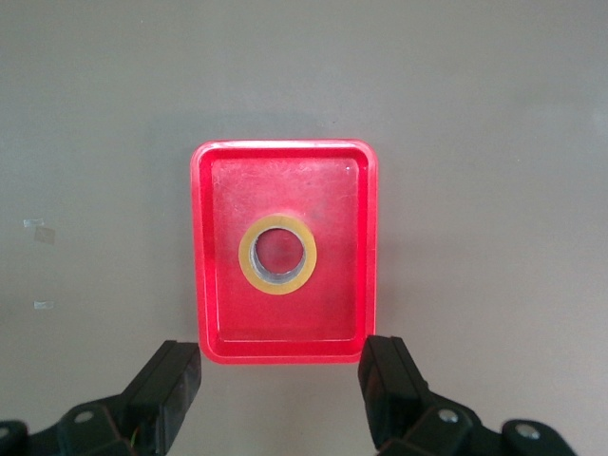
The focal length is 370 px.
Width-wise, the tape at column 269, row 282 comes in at eleven centimetres.
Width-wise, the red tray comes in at twenty-six centimetres.
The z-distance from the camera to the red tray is fifty-five centimetres.
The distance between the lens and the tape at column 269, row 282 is fifty-two centimetres.
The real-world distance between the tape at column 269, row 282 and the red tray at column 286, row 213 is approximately eleven centimetres.
